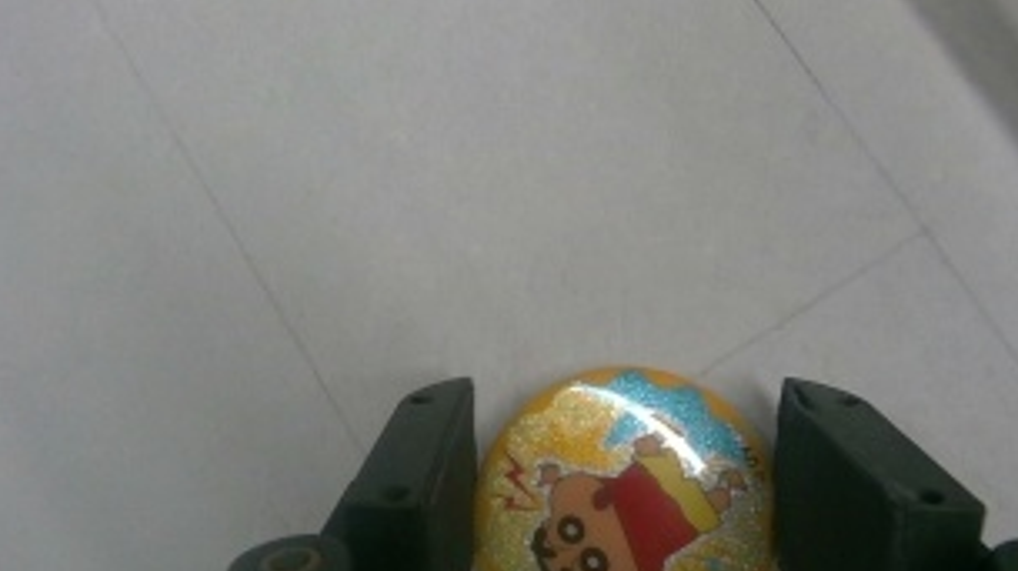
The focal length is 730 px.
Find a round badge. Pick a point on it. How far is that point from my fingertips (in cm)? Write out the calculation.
Where the fingertips would meet: at (620, 439), depth ≈ 11.2 cm
Round badge: at (625, 555), depth ≈ 8.4 cm
Forward = object depth - fingertip depth = 8.4 - 11.2 = -2.8 cm
Right of the fingertips ≈ -0.2 cm
Down from the fingertips ≈ 1.2 cm
Distance = √(forward² + right² + down²) = √((-2.8)² + (-0.2)² + 1.2²) = 3.1 cm
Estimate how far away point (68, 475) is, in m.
0.109
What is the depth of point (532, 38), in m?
0.117
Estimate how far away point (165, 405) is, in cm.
11.0
